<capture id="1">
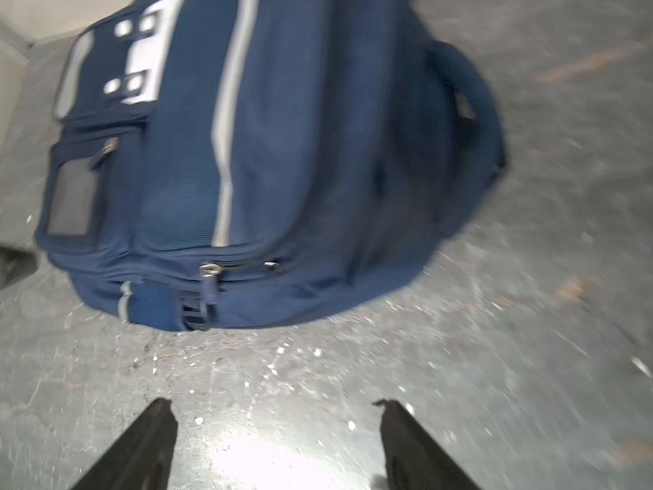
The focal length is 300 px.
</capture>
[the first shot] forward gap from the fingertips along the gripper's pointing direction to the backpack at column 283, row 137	0.13 meters.
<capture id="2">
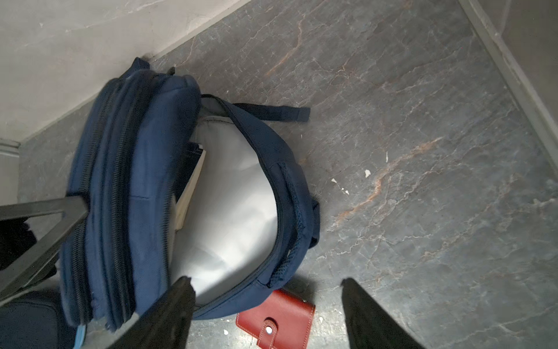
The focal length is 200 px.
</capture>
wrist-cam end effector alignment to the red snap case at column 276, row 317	Right 0.01 meters, down 0.20 meters.
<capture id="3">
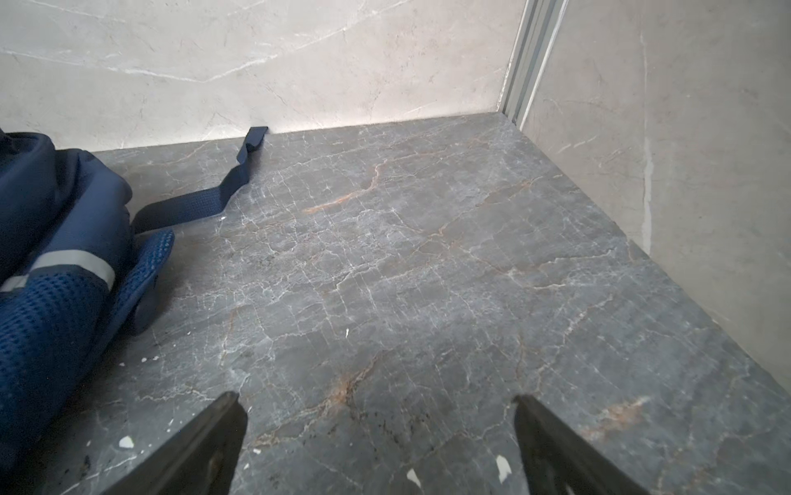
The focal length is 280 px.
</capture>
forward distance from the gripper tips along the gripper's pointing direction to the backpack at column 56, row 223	0.10 meters.
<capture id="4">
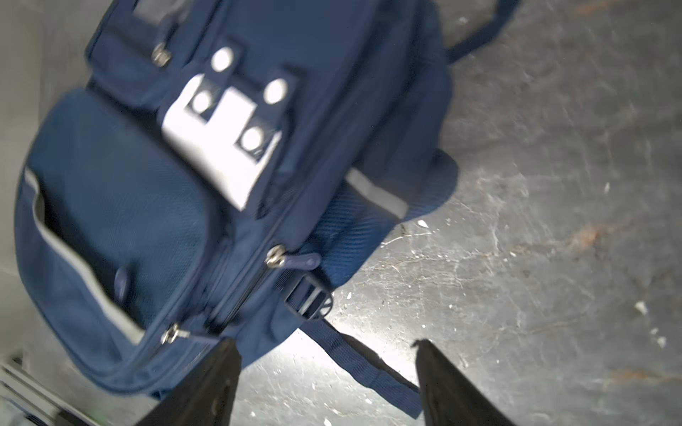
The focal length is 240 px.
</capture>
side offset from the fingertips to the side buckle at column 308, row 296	Left 0.02 meters.
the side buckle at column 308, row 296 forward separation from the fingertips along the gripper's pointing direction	0.07 meters.
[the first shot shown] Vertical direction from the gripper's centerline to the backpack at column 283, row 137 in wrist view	Up.
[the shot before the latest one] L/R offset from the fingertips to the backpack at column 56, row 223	Left 0.21 meters.
